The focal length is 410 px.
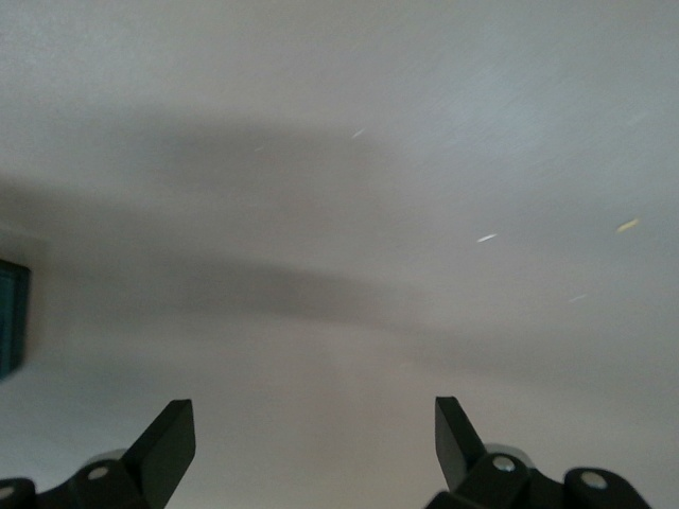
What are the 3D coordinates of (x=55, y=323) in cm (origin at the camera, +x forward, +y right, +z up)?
(27.3, -19.2, -4.6)

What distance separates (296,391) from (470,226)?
15.8 centimetres

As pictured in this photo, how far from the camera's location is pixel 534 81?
0.710 ft

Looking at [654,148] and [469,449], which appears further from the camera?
[654,148]

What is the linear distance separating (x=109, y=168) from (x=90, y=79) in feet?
0.16

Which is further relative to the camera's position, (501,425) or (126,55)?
(501,425)

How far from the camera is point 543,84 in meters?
0.22

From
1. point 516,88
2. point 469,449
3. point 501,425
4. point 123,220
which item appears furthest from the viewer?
point 501,425

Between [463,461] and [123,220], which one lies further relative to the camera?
[123,220]

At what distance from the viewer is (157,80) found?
0.23 m

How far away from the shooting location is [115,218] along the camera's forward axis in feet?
0.82

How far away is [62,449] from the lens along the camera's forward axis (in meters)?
0.30

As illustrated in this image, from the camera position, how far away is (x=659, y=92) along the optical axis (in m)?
0.21

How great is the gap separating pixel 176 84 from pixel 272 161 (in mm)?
67

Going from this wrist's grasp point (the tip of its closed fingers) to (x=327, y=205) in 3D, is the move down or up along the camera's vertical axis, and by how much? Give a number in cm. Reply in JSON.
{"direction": "up", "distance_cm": 9.0}

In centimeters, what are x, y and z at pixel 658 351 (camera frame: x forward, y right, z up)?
(25.8, 20.1, -6.1)

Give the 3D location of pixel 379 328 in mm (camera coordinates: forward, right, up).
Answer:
(263, 24, -46)

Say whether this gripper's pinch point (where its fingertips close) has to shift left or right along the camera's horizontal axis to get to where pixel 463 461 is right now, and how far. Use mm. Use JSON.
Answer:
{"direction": "right", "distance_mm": 45}

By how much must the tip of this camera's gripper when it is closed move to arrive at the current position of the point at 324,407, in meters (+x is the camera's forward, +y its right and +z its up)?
(0.118, -0.002, -0.045)

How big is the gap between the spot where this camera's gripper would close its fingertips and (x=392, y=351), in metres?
0.11

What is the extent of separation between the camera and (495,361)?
0.871 ft

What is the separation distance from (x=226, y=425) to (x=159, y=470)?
0.18 m

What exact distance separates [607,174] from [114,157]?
283 mm

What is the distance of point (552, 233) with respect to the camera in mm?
240

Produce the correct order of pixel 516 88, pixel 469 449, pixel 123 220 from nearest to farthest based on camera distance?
pixel 469 449, pixel 516 88, pixel 123 220

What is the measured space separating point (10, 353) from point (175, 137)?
7.39 inches

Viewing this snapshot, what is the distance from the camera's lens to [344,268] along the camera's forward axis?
252 mm
